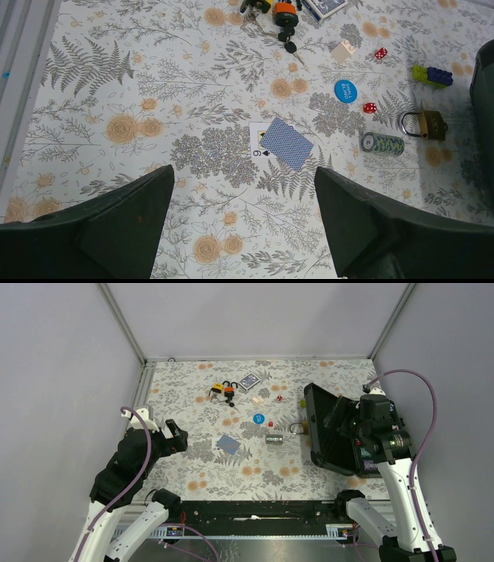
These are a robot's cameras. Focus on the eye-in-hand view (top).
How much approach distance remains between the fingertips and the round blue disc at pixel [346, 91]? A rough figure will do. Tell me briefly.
32 cm.
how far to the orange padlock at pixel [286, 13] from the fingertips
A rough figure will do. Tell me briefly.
43 cm in a straight line.
